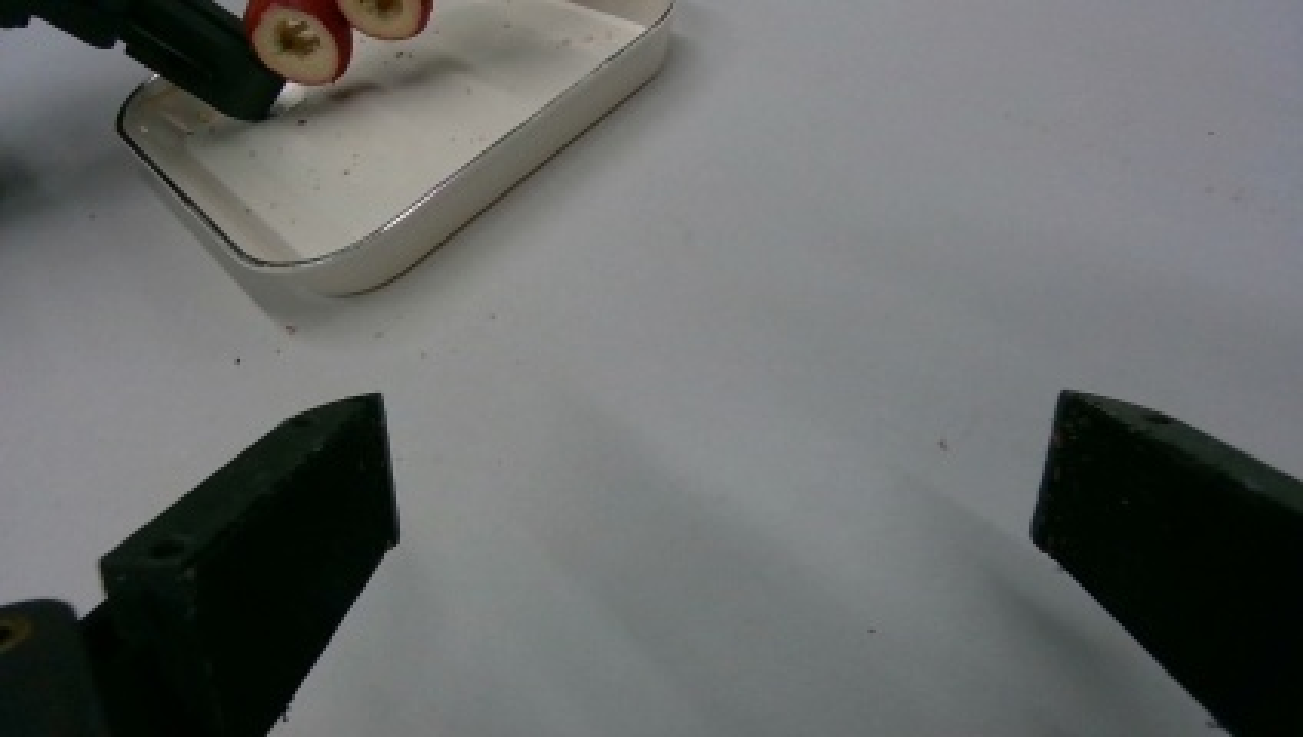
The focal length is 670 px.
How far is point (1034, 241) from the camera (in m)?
0.14
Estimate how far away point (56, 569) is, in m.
0.14
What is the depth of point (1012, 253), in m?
0.14
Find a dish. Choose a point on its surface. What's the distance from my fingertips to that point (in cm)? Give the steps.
Where the fingertips would meet: at (703, 406), depth ≈ 11.2 cm
Dish: at (508, 139), depth ≈ 16.9 cm
Forward = object depth - fingertip depth = 16.9 - 11.2 = 5.7 cm
Right of the fingertips ≈ -4.5 cm
Down from the fingertips ≈ -6.4 cm
Distance = sqrt(forward^2 + right^2 + down^2) = sqrt(5.7^2 + (-4.5)^2 + (-6.4)^2) = 9.7 cm
